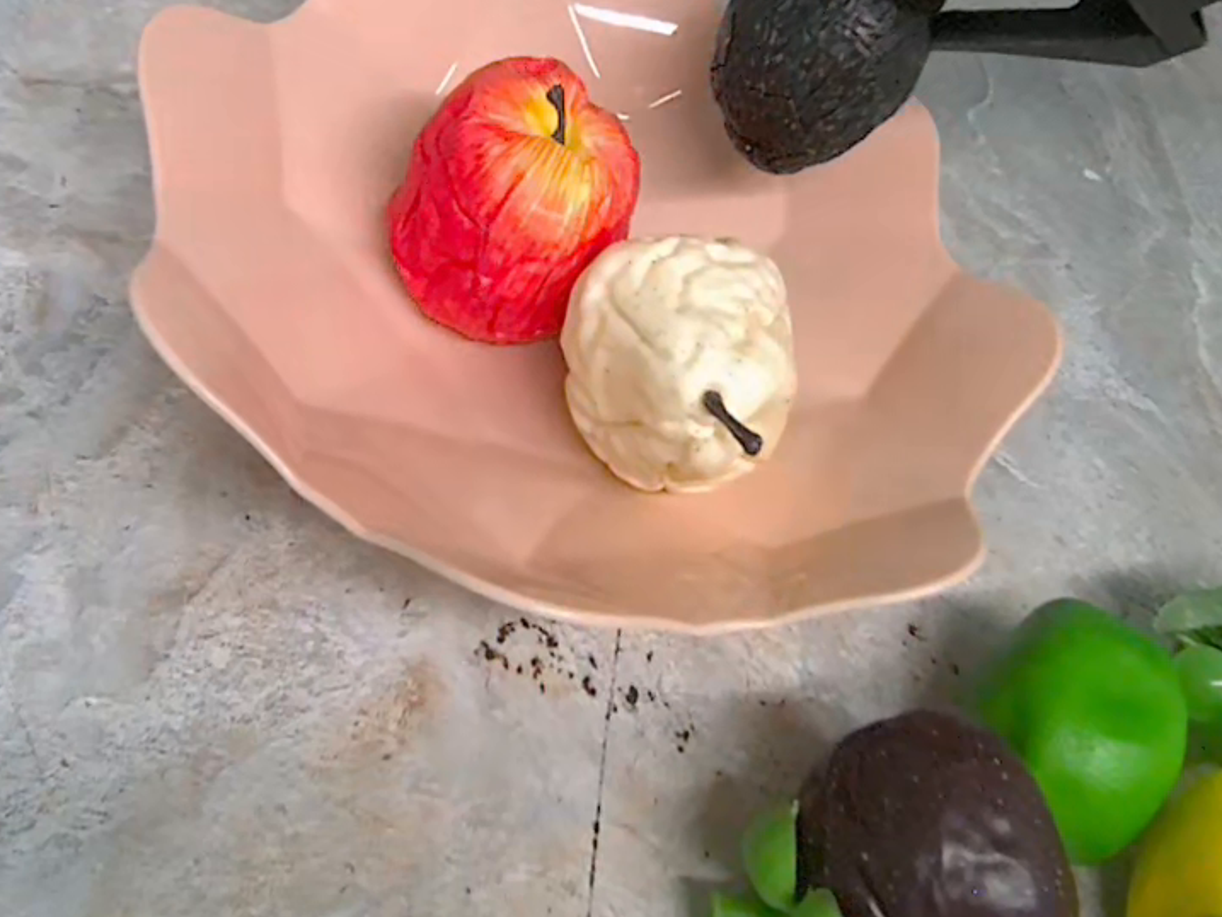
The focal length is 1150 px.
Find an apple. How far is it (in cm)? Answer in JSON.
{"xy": [524, 176], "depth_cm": 29.8}
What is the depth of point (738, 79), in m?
0.324
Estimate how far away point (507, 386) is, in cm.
33.4
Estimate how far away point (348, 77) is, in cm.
35.1
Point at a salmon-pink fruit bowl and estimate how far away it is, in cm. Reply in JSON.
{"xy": [411, 425], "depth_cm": 30.5}
